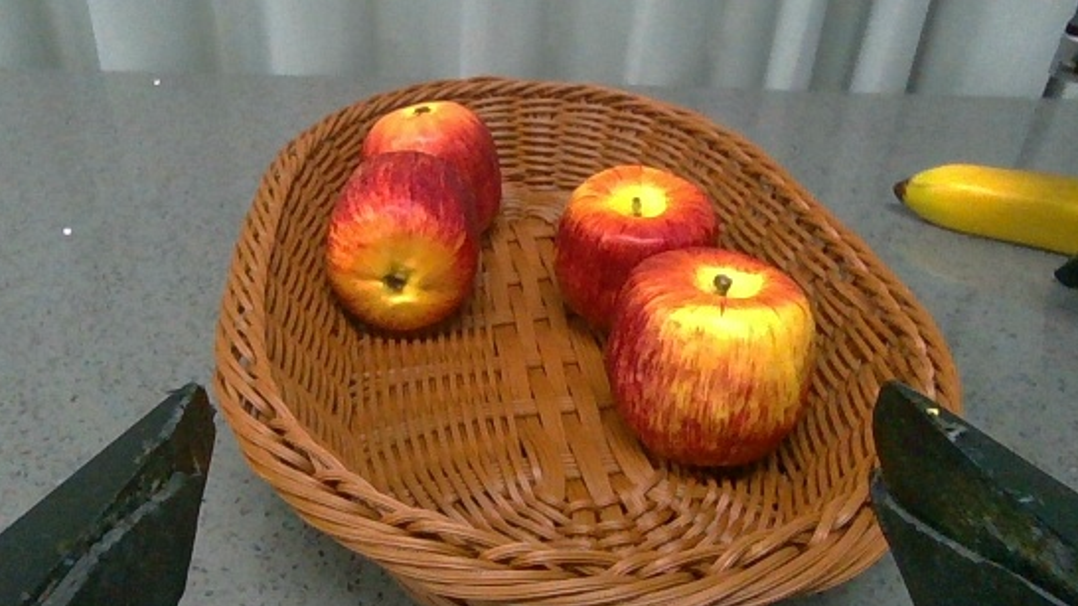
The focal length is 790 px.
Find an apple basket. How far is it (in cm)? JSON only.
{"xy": [423, 524], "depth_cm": 18.7}
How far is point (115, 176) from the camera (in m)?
0.497
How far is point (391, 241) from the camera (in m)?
0.309
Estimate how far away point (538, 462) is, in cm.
27.6
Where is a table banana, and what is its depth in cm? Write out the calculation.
Location: (1003, 204)
Edge pixels: (990, 238), (998, 167)
Apparent span = √((998 − 990)² + (238 − 167)²) = 71 px
True span ≈ 4.1 cm
Depth = focal length × true span ÷ apparent span = 790 × 4.1 ÷ 71 = 45.6 cm
